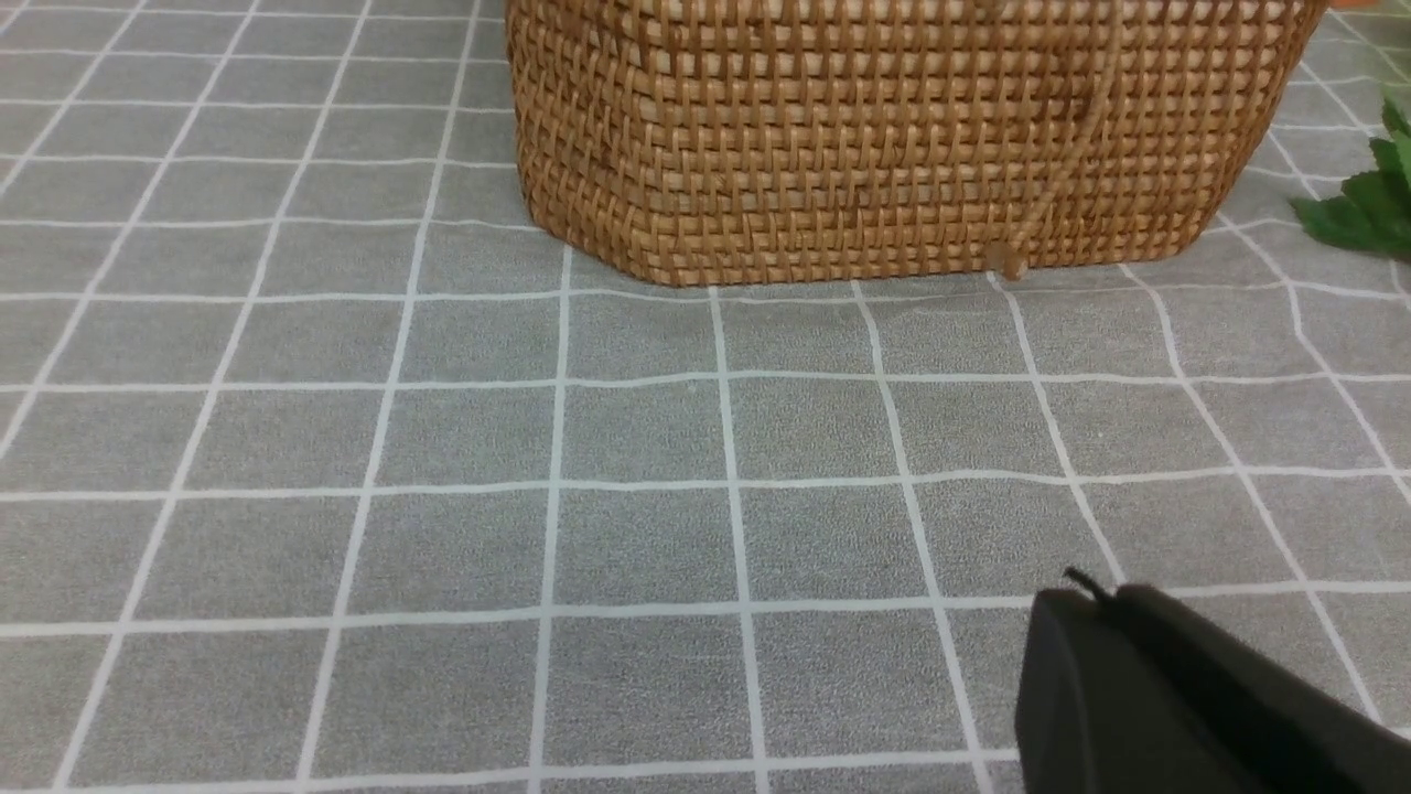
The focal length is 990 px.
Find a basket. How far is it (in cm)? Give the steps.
Position in the image: (882, 132)
Endpoints: (517, 143), (1258, 143)
Span in the image = 1258 − 517 = 741 px
Physical span ≈ 24.5 cm
Depth = focal length × physical span ÷ span in the image = 990 × 24.5 ÷ 741 = 32.7 cm
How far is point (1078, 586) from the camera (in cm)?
25.1
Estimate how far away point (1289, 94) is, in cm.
44.4
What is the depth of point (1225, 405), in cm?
30.1
